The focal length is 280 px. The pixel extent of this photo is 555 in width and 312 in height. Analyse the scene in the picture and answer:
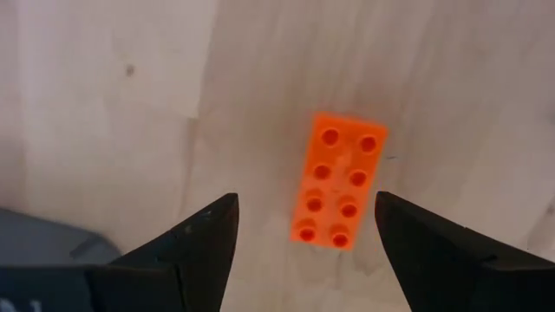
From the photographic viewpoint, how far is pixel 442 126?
0.138m

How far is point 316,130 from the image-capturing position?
0.119 metres

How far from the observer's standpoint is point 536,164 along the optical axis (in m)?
0.141

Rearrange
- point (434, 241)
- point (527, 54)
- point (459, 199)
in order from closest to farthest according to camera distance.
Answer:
point (434, 241) → point (527, 54) → point (459, 199)

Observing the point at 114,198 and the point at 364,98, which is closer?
the point at 364,98

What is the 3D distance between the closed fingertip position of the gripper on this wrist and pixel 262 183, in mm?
46

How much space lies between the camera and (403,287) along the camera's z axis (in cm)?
8.6

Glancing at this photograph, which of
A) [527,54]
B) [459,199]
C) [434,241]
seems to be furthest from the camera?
[459,199]

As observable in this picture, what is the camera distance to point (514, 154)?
5.50 inches

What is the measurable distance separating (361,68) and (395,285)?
0.127 meters

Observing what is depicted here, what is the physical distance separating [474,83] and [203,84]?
12.9 centimetres

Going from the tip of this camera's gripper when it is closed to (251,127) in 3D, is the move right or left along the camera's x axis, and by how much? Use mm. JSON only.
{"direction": "left", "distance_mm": 25}

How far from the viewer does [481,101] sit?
0.436ft

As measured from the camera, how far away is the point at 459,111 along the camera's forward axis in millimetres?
135

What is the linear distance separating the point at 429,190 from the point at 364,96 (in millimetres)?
62

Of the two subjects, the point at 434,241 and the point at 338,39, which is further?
the point at 338,39

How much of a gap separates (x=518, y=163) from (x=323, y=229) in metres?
0.105

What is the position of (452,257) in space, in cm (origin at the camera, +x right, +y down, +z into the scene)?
(4.0, 2.3, 6.4)

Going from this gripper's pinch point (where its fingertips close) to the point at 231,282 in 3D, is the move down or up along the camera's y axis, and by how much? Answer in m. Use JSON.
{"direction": "down", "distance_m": 0.057}

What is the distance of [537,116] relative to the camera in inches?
5.26

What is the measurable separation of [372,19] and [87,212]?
0.604 feet

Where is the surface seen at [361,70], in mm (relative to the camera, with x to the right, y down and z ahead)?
(38, -42, 132)

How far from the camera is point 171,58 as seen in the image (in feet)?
0.441

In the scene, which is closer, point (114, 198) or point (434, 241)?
point (434, 241)

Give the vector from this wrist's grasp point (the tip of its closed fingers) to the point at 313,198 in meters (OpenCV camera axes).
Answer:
(0.005, -0.001, 0.021)

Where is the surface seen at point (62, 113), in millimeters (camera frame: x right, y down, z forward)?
(-113, -24, 145)

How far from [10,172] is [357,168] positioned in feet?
0.620
